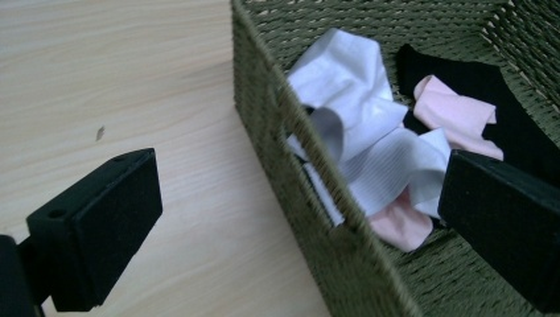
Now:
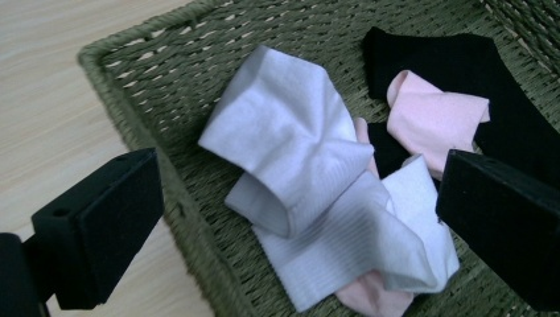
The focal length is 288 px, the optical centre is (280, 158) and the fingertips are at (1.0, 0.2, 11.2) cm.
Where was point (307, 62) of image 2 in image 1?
[366, 39]
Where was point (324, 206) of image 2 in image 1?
[368, 143]
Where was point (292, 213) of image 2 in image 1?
[348, 134]
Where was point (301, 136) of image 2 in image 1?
[358, 85]
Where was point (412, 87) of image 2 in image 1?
[435, 87]
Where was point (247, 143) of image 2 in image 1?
[315, 91]
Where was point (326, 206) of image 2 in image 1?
[369, 144]
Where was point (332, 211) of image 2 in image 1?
[372, 151]
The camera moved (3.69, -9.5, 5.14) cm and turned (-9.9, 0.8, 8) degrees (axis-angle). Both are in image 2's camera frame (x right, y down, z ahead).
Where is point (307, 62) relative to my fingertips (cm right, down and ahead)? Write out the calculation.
In image 1: (366, 39)
Lens distortion: small
Without the rotation = (366, 39) rotated by (9.9, -0.8, -8) degrees = (347, -36)
Parallax in y = -36 - 62 = -98 px
Pixels from centre = -36 - 158 = -194 px
Depth = (focal length * move down - pixels from centre * move ahead) / parallax = (288 * (-9.5) - (-194) * 5.14) / (-98) = (-2736 - (-997.16)) / (-98) = -1738.84 / (-98) = 17.7 cm
Right of the camera = (x - centre x) * depth / focal length = (307 - 280) * 17.7 / 288 = 1.7 cm
Down from the camera = (y - centre y) * depth / focal length = (62 - 158) * 17.7 / 288 = -5.9 cm
Offset = (right, down, depth) - fingertips = (1.7, -5.9, 17.7) - (1.0, 0.2, 11.2) = (0.7, -6.1, 6.5) cm
Is that point where the fingertips would close? no
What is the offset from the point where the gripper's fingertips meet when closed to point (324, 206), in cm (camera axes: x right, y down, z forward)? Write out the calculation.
In image 1: (368, 143)
Lens distortion: small
Without the rotation = (368, 143) rotated by (9.9, -0.8, -8) degrees = (359, 80)
Parallax in y = 80 - 206 = -126 px
Pixels from centre = 80 - 158 = -78 px
Depth = (focal length * move down - pixels from centre * move ahead) / parallax = (288 * (-9.5) - (-78) * 5.14) / (-126) = (-2736 - (-400.92)) / (-126) = -2335.08 / (-126) = 18.5 cm
Right of the camera = (x - centre x) * depth / focal length = (324 - 280) * 18.5 / 288 = 2.8 cm
Down from the camera = (y - centre y) * depth / focal length = (206 - 158) * 18.5 / 288 = 3.1 cm
Offset = (right, down, depth) - fingertips = (2.8, 3.1, 18.5) - (1.0, 0.2, 11.2) = (1.8, 2.9, 7.3) cm
Is that point where the fingertips would close? no
